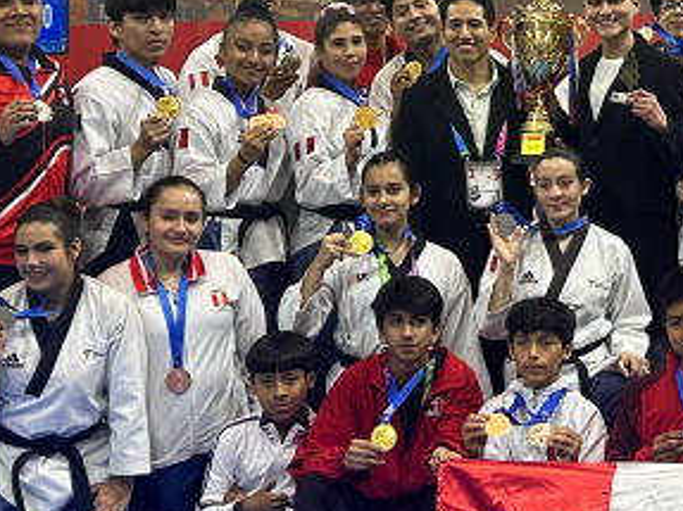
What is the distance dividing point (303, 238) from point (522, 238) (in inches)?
41.0

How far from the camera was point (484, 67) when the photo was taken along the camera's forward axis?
19.9ft

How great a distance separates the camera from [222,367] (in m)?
5.54

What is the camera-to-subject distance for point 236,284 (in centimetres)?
562

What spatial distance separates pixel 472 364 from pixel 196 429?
3.29 ft

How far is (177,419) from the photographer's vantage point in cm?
548

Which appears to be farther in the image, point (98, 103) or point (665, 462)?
point (98, 103)

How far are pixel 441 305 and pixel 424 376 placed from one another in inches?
10.4

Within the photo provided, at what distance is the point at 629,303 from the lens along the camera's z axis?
17.8ft

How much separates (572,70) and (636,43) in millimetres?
294

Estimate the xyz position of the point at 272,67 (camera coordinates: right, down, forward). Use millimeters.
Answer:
(-257, -744, 6197)

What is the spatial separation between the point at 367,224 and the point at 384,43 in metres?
1.31

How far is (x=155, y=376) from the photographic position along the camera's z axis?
5472mm

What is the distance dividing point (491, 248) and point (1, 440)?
1876 millimetres

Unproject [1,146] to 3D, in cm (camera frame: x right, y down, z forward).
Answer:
(-116, -38, 568)

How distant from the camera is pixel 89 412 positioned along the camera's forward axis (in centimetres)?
531

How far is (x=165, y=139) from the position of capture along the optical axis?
5.77m

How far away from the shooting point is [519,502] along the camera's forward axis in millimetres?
4531

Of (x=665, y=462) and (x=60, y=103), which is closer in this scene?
(x=665, y=462)

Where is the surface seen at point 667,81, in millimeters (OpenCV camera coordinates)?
(1244, -669, 5741)
